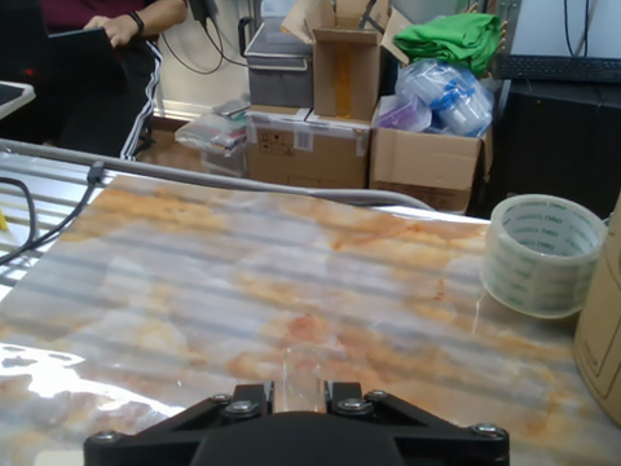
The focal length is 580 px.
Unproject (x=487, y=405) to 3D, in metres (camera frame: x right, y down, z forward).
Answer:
(0.127, 0.125, 0.425)

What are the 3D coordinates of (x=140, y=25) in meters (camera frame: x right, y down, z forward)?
(-0.434, -0.530, 1.490)

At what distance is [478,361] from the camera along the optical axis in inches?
18.01

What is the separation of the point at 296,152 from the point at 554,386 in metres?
1.424

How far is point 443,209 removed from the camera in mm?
1673

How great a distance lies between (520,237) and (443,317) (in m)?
0.115

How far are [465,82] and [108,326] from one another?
52.68 inches

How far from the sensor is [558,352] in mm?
465

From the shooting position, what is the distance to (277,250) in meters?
0.561

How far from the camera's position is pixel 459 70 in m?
1.589

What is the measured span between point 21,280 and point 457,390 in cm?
38.7

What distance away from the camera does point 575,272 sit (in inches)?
18.26

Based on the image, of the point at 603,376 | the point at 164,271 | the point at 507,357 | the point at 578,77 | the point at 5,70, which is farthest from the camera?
the point at 578,77

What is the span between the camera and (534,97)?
1581 mm

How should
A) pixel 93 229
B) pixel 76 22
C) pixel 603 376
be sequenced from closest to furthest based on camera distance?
pixel 603 376, pixel 93 229, pixel 76 22

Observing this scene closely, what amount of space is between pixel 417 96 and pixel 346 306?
3.930 feet

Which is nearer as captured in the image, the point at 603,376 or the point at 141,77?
the point at 603,376

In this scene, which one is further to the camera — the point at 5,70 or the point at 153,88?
the point at 153,88

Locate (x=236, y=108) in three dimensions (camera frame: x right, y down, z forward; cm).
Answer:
(-27.6, -46.3, 216.0)

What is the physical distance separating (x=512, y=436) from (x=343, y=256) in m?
0.218

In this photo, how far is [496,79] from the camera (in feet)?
5.633

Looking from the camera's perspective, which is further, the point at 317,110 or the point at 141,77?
the point at 317,110

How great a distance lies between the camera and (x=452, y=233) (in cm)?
58.3
